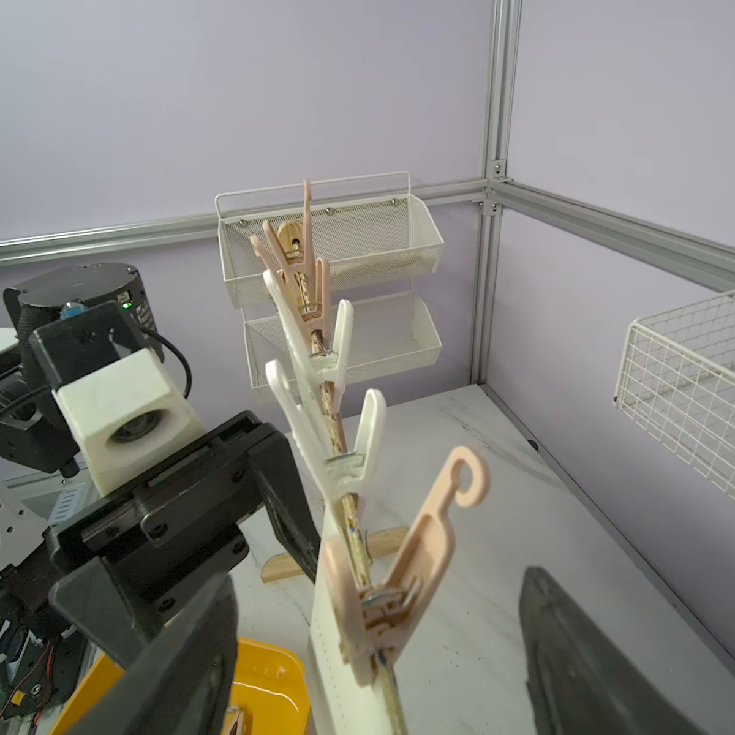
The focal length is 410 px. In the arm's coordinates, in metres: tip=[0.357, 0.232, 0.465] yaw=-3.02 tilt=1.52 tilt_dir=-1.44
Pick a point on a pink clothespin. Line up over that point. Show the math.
Pink clothespin: at (391, 585)
Where the gripper would land: (378, 683)
Error right in the image ≈ 0.004 m
Error up in the image ≈ 0.015 m
Image right, in the arm's axes = (cos(yaw), sin(yaw)) = (cos(-3.02), sin(-3.02)) = (-0.993, -0.121)
Image up, in the arm's axes = (-sin(yaw), cos(yaw)) = (0.121, -0.993)
Move = error right × image right + error up × image up = 0.004 × (-0.993, -0.121) + 0.015 × (0.121, -0.993) = (-0.002, -0.015) m
New position = tip + move = (0.357, 0.232) + (-0.002, -0.015) = (0.355, 0.217) m
Length of the move = √((-0.002)² + (-0.015)²) = 0.015 m
Lined up already (within 0.02 m)? 0.015 < 0.02, so yes
